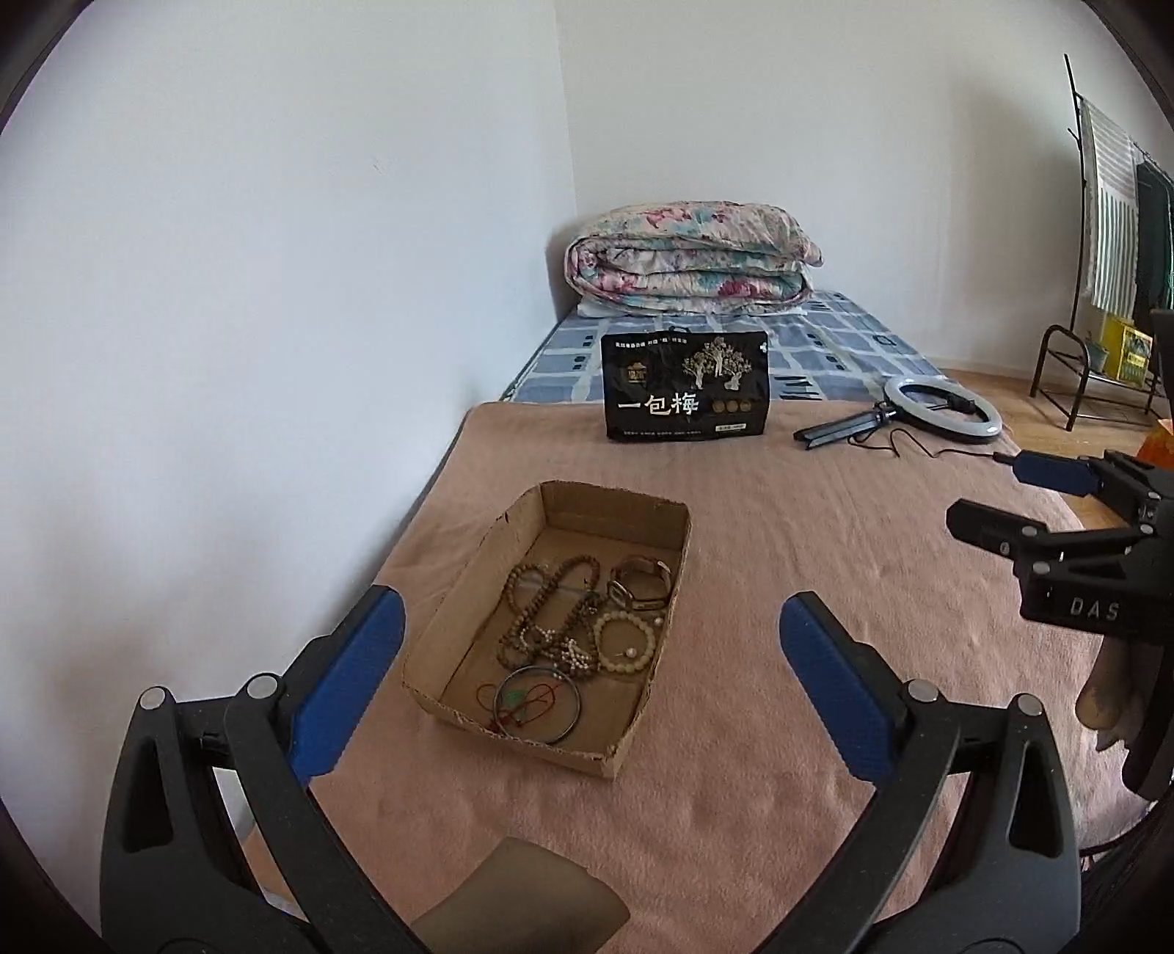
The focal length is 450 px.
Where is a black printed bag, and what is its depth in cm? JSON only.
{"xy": [670, 385], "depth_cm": 60.7}
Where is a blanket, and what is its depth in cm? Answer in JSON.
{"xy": [679, 256], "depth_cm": 115.1}
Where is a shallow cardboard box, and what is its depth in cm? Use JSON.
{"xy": [556, 521], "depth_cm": 49.0}
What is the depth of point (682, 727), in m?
0.30
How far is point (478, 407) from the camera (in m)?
0.74
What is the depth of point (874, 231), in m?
1.36
